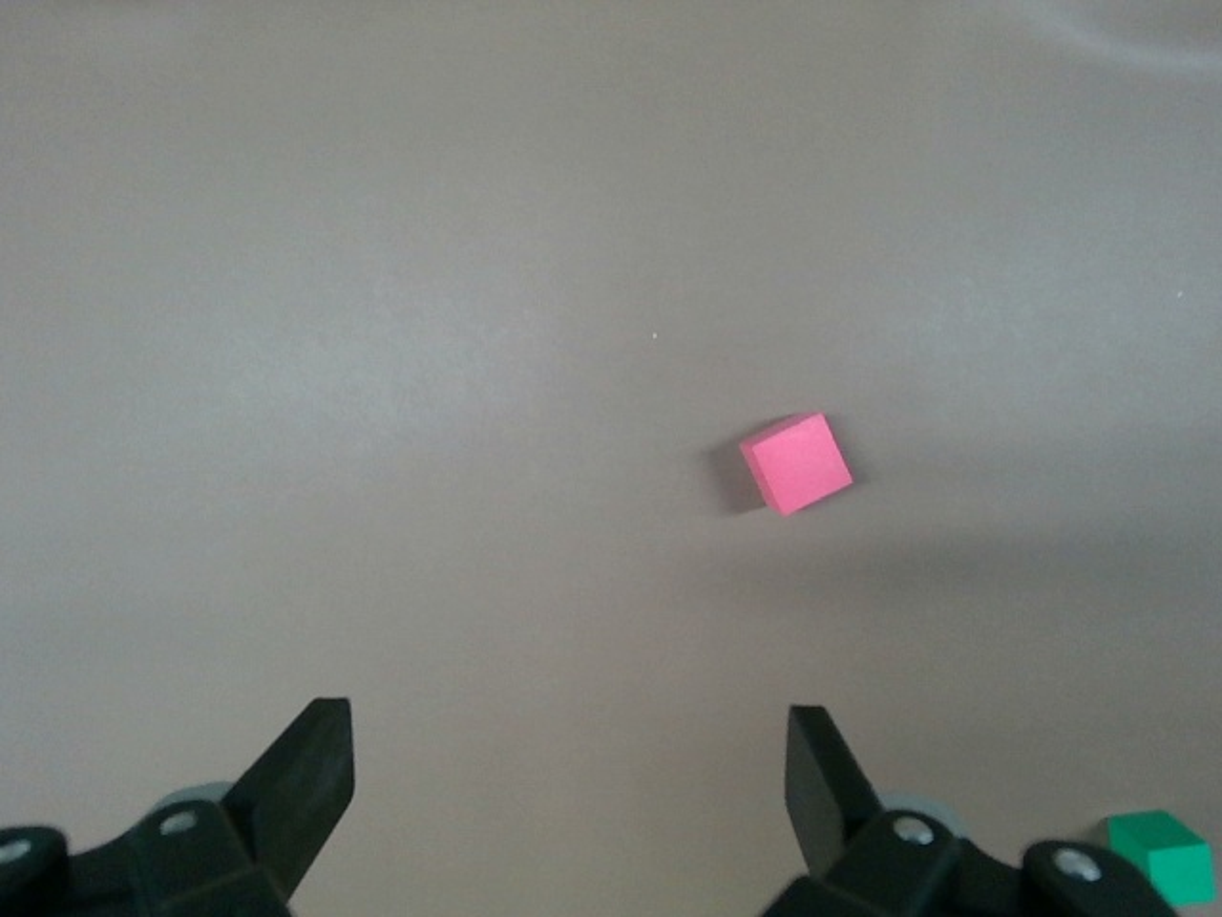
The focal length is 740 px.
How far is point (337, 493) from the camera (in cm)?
62.5
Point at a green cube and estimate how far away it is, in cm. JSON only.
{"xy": [1156, 841], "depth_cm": 60.2}
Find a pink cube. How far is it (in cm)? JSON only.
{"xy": [795, 459], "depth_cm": 56.0}
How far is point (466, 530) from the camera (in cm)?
62.6
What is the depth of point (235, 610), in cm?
63.4
